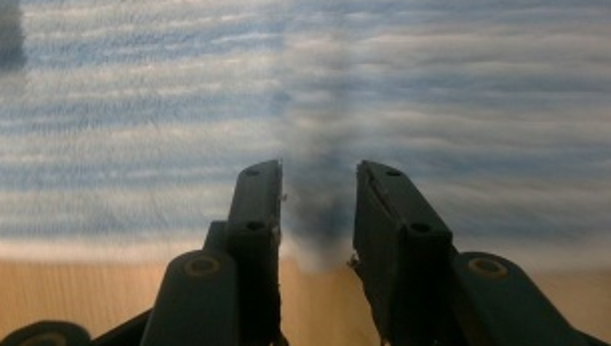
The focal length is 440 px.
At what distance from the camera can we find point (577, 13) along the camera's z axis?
125 millimetres

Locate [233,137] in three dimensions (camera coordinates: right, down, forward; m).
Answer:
(-0.022, -0.011, 0.131)

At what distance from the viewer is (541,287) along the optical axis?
0.440 ft

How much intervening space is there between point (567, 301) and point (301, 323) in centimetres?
8.0

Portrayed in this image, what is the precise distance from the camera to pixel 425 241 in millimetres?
75

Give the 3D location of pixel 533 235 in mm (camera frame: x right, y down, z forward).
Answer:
(67, 18, 132)

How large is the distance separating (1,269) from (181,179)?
71 millimetres

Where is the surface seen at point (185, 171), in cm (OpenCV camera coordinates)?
(-3.7, -0.1, 13.3)

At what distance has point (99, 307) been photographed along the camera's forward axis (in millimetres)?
139

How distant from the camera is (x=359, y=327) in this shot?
137mm

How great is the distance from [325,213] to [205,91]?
51mm

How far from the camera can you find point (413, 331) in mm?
79

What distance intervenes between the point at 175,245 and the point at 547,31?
4.94 inches

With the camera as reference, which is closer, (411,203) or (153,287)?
(411,203)

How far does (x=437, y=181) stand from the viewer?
0.433 ft

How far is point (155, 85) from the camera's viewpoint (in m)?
0.13

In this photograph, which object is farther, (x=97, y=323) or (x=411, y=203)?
(x=97, y=323)

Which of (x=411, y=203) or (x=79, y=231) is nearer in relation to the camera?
(x=411, y=203)

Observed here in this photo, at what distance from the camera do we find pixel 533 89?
12.7cm

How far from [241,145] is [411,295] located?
0.240ft
